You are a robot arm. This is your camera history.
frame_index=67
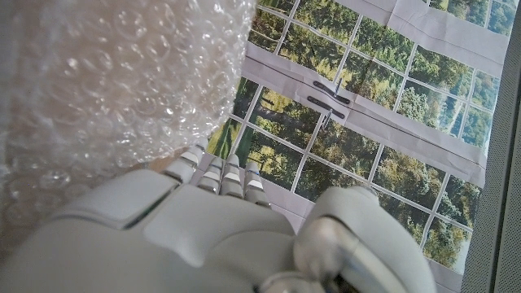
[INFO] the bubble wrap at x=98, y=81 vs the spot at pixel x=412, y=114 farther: The spot at pixel x=412, y=114
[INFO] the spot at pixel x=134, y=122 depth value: 3.9 inches
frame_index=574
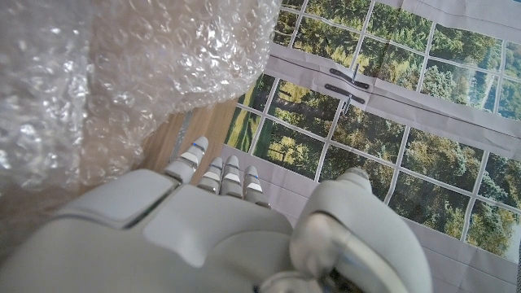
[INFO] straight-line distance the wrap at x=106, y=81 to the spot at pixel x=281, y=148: 17.3 inches
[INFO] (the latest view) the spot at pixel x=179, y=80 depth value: 4.3 inches
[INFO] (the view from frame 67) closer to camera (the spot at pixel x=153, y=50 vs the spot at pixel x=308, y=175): The spot at pixel x=153, y=50
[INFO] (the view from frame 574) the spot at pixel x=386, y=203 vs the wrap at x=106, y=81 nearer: The wrap at x=106, y=81
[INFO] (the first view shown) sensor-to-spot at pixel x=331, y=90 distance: 21.4 inches
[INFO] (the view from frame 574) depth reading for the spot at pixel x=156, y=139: 7.7 inches
